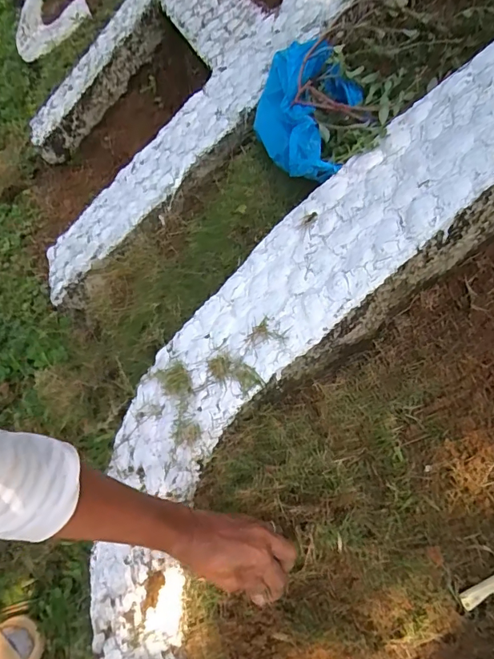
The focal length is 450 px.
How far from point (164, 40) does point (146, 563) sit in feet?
4.10

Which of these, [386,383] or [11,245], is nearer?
[386,383]

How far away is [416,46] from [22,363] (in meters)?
1.04

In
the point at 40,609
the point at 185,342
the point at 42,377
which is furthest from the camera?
the point at 42,377

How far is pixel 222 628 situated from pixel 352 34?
0.83m

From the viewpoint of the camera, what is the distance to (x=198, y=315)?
639mm

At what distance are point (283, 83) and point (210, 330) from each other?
384 mm

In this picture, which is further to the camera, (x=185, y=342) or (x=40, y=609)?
(x=40, y=609)

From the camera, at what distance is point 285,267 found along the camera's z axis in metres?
0.58

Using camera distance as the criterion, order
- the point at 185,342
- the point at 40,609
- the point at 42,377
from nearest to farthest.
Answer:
the point at 185,342 < the point at 40,609 < the point at 42,377

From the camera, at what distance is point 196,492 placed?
0.55m

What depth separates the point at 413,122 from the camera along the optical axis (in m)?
0.54

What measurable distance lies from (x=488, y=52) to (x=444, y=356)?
350mm

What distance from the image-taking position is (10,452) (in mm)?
300

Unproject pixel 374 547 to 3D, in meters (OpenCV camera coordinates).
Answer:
(0.137, 0.235, 0.486)

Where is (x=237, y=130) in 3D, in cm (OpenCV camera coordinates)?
(-1.7, -34.5, 79.2)

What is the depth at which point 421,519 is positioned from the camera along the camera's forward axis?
0.49m

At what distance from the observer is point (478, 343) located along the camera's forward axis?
55.0cm

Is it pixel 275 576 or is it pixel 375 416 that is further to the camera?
pixel 375 416

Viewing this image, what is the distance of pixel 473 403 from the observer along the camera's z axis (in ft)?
1.74

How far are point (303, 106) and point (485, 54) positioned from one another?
0.23 meters

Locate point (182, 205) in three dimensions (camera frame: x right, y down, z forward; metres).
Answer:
(-0.122, -0.234, 0.860)

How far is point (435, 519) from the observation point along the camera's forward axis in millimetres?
489
